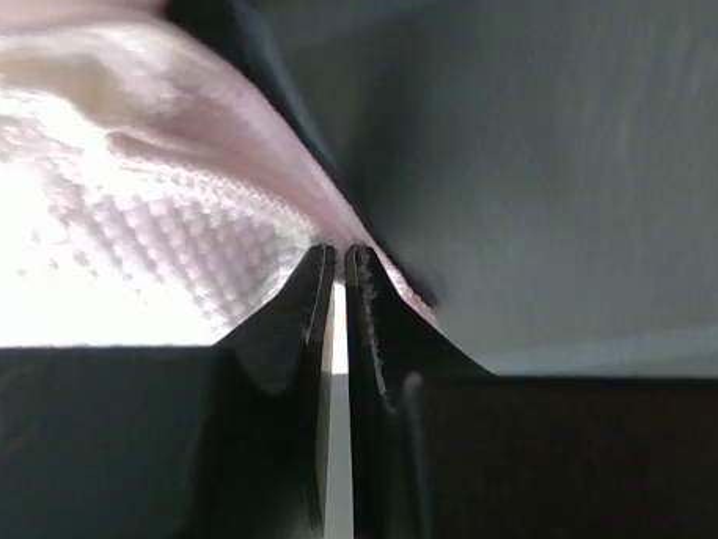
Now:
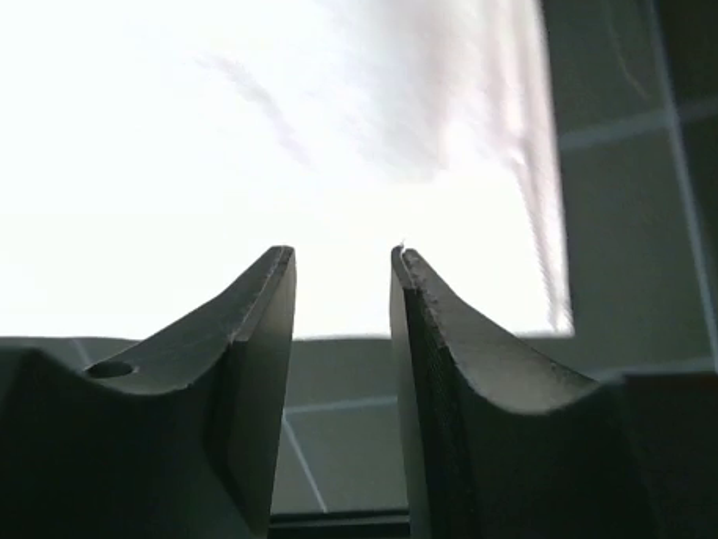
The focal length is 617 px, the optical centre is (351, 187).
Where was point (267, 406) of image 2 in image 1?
on the gripper
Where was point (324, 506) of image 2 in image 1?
out of view
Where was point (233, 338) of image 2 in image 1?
on the gripper
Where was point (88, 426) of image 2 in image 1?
on the gripper
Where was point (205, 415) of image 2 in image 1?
on the gripper
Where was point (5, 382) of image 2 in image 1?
on the gripper
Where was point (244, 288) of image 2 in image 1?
on the gripper
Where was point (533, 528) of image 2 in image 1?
on the gripper
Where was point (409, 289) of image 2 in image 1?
on the gripper
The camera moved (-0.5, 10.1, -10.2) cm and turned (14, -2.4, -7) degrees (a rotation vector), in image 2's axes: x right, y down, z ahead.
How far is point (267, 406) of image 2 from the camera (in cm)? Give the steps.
Match in image 1: it moves with the camera, so can't triangulate
Depth ≈ 10.5 cm
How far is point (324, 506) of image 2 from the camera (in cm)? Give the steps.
Match in image 1: out of view, so can't triangulate
Depth ≈ 34.7 cm
